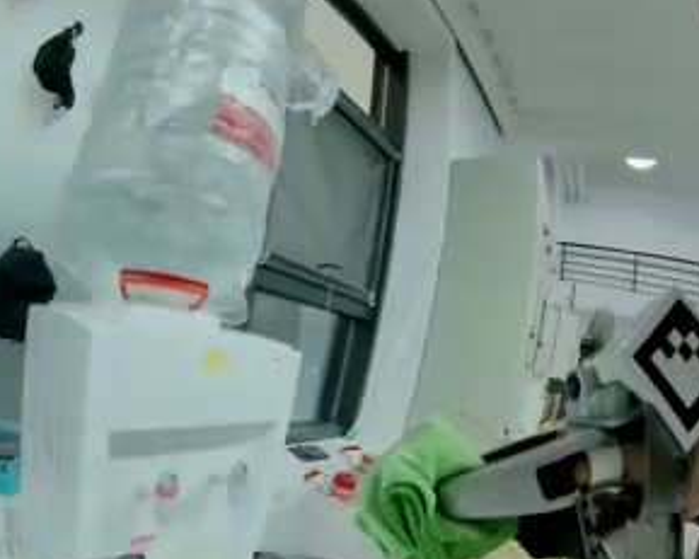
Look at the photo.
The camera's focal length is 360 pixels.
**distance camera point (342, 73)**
1.833 m, roughly.

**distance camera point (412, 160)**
2.051 m, roughly.

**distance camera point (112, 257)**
0.352 m, roughly.

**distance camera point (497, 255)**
1.722 m, roughly.

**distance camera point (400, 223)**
1.993 m, roughly.

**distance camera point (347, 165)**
1.720 m, roughly.

